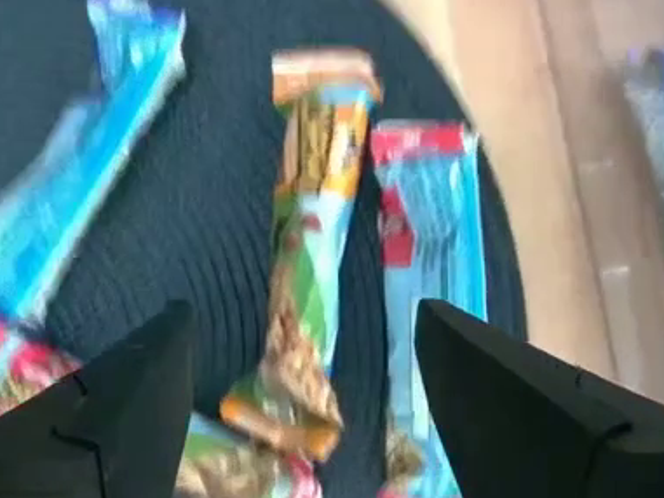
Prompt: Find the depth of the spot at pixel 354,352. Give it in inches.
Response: 8.1 in or so.

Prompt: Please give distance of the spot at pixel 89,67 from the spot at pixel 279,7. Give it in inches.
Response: My estimate is 2.9 in.

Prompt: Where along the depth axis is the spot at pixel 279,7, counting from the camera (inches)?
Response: Roughly 8.1 in.

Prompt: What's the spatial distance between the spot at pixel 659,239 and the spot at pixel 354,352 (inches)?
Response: ~4.5 in

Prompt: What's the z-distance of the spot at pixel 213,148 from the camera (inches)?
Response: Close to 8.1 in.

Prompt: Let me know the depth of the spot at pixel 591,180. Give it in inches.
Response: The camera is 8.4 in from the spot at pixel 591,180.

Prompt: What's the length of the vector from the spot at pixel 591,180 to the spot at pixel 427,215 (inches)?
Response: Estimated: 2.7 in.

